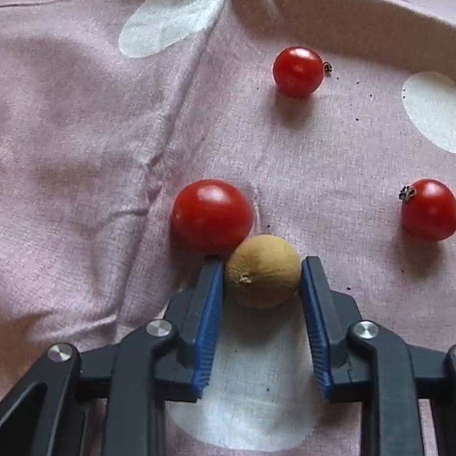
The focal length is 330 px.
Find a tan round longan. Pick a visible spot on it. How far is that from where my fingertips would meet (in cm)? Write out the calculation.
Where the fingertips would meet: pixel (266, 269), depth: about 13.1 cm
Tan round longan: pixel (262, 272), depth: about 10.7 cm
Ahead = object depth - fingertip depth = 10.7 - 13.1 = -2.4 cm
Right of the fingertips: about -0.1 cm
Down from the fingertips: about -0.5 cm
Straight-line distance = sqrt(ahead^2 + right^2 + down^2) = sqrt((-2.4)^2 + (-0.1)^2 + (-0.5)^2) = 2.5 cm
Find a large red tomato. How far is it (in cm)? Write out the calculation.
Pixel: (212, 215)
Edges: (183, 189), (238, 245)
Size in the image = sqrt((238 - 183)^2 + (245 - 189)^2) = 78 px
Physical size: about 2.8 cm
Distance from the camera = focal length * physical size / size in the image = 330 * 2.8 / 78 = 11.8 cm
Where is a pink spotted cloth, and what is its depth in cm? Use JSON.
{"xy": [48, 131], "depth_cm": 13.7}
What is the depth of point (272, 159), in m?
0.153
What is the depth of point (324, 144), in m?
0.162
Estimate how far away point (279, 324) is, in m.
0.116
